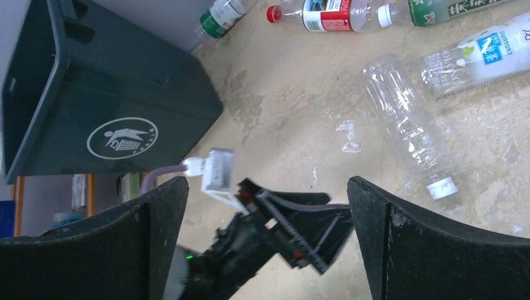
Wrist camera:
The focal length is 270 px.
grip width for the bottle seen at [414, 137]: 70 mm
